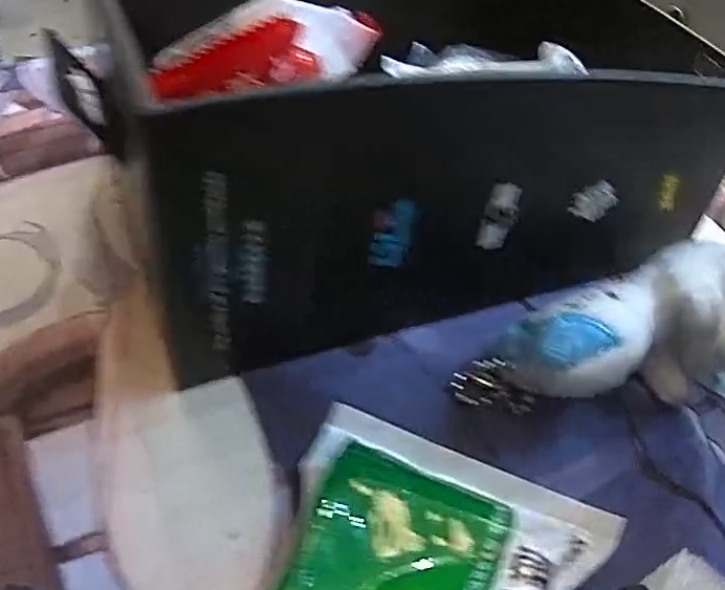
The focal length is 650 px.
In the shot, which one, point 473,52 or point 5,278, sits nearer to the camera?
point 5,278

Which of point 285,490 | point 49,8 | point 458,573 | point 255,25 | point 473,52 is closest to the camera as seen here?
point 458,573

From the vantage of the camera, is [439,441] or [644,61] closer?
[439,441]

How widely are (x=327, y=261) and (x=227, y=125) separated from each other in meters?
0.042

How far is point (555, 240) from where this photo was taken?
0.168 meters

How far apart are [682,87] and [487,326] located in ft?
0.277

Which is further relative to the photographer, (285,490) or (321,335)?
(321,335)

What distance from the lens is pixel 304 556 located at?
11.4 centimetres

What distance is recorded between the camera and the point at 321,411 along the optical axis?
0.484 ft

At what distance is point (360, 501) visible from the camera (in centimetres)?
12.4

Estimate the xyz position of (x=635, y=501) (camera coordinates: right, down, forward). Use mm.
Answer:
(67, 48, 141)

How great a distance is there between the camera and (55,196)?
19.3 cm

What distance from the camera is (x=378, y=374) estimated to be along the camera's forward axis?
0.517 ft

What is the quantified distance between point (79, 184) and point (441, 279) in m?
0.124

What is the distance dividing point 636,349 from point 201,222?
98mm

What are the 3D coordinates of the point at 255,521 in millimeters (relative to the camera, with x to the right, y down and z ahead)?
(-22, 46, 126)

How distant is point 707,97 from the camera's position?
0.152m

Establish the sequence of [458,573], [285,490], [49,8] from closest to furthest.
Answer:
[458,573]
[285,490]
[49,8]

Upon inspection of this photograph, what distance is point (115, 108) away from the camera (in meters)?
0.132

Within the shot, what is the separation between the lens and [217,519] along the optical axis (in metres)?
0.125

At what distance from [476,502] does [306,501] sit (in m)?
0.035

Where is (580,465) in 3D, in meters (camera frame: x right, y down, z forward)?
(0.054, 0.040, 0.146)
